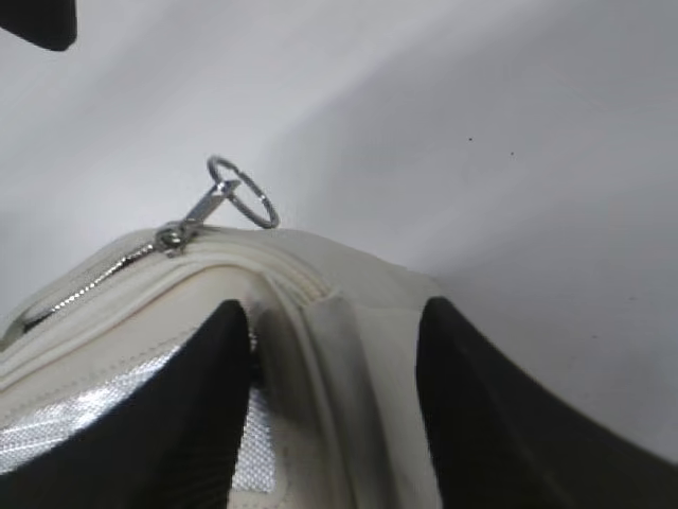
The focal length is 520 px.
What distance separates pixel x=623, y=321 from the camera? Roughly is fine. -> 17 cm
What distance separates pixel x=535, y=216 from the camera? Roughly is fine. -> 19 cm
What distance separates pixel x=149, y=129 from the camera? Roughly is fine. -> 29 cm
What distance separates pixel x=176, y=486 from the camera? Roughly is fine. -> 7 cm
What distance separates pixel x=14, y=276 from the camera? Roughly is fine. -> 33 cm
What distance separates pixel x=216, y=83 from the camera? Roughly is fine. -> 28 cm
